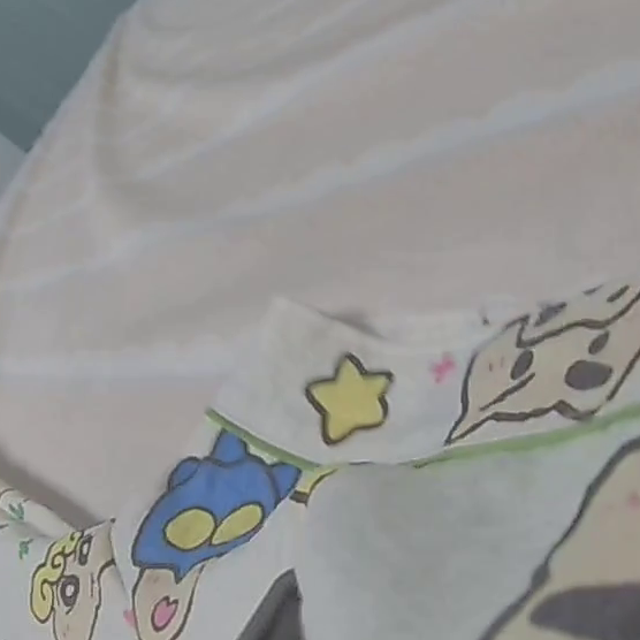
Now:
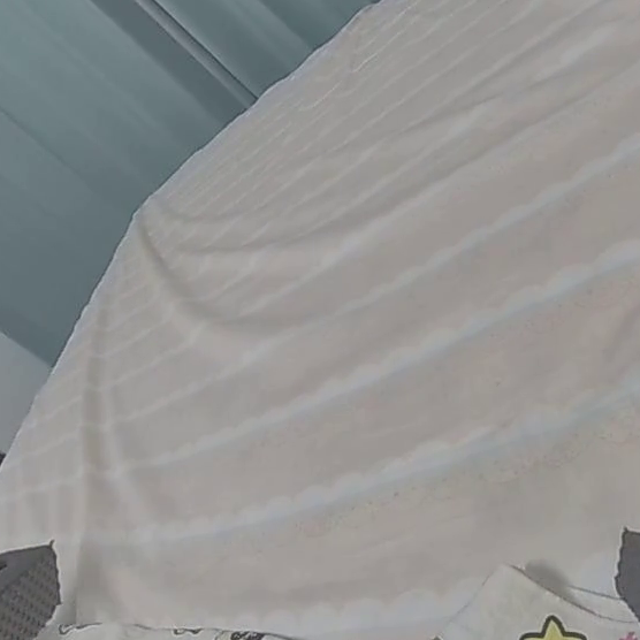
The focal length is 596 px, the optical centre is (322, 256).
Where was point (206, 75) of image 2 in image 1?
out of view
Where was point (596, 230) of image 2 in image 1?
out of view
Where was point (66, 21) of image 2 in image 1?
out of view
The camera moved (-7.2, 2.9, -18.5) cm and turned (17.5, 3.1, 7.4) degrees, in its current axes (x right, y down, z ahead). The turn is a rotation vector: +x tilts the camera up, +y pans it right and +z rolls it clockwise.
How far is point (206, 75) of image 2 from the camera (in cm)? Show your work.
Match in image 1: out of view, so can't triangulate
Estimated depth ≈ 158.5 cm
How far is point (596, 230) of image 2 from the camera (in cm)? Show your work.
Match in image 1: out of view, so can't triangulate
Estimated depth ≈ 30.8 cm
